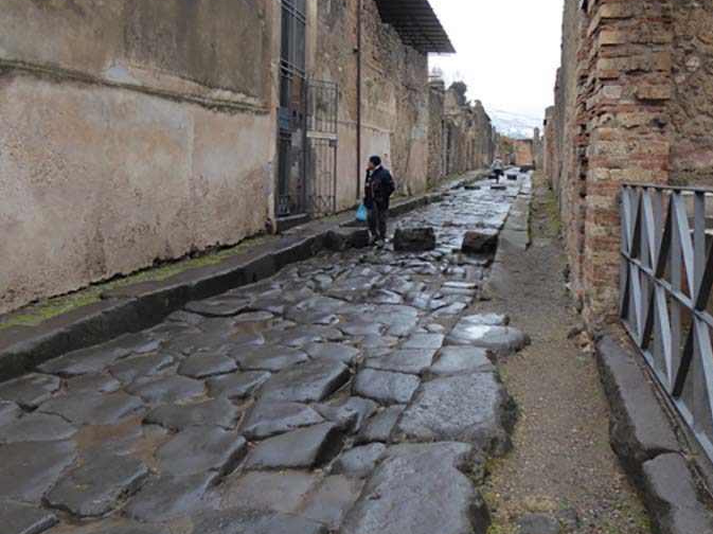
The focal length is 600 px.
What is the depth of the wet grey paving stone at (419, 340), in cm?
391.8
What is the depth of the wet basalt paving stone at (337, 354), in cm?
369.7
